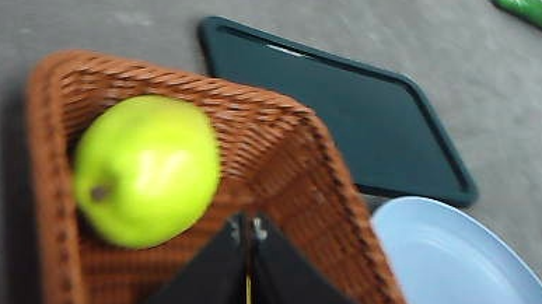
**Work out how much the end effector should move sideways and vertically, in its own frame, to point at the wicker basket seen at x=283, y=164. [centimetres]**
You'd move 2.3 cm to the right and 11.0 cm down.

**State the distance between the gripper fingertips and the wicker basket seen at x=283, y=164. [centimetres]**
It measures 28.6 cm.

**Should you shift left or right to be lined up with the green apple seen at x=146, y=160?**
Hmm, left.

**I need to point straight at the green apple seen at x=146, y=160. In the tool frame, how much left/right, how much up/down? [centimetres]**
The in-plane displacement from the gripper axis to the green apple seen at x=146, y=160 amounts to 4.7 cm to the left and 5.3 cm down.

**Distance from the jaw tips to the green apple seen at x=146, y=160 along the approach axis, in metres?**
Roughly 0.149 m.

